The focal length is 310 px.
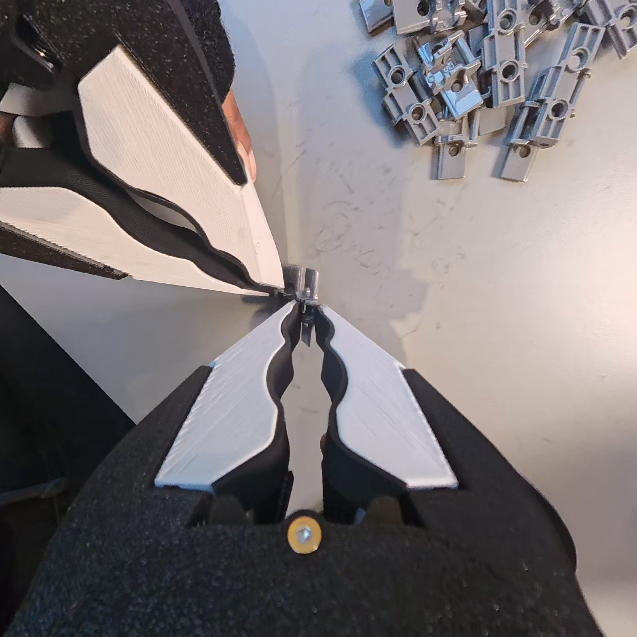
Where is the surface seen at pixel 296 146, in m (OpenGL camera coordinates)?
(-0.011, 0.079, -0.148)

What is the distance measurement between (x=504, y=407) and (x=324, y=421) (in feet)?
0.328

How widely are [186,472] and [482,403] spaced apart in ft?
0.528

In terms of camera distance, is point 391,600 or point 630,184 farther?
point 630,184

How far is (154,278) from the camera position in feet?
0.388

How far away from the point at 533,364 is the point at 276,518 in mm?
178

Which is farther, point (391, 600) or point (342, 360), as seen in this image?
point (342, 360)

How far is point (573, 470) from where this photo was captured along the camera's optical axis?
0.574ft

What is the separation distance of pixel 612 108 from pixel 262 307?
173 mm

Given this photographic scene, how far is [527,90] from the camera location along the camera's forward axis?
13.6 centimetres

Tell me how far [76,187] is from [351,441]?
101 mm

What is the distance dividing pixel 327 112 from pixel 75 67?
4.08 inches

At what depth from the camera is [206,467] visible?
6.3cm

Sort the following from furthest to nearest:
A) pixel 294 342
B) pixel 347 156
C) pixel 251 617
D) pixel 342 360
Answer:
pixel 347 156, pixel 294 342, pixel 342 360, pixel 251 617

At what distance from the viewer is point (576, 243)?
0.148m

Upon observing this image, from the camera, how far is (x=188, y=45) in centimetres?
6.8

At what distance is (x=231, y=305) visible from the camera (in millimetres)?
169

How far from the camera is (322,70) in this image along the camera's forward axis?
14.0 cm

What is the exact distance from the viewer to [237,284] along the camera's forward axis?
13.4 centimetres

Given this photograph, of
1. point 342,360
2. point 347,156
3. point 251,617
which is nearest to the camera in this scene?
point 251,617

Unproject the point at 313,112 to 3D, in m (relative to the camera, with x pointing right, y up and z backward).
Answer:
(-0.003, 0.091, -0.144)

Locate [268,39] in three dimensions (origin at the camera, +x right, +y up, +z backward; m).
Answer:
(-0.022, 0.119, -0.139)

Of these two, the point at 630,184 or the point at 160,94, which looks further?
the point at 630,184
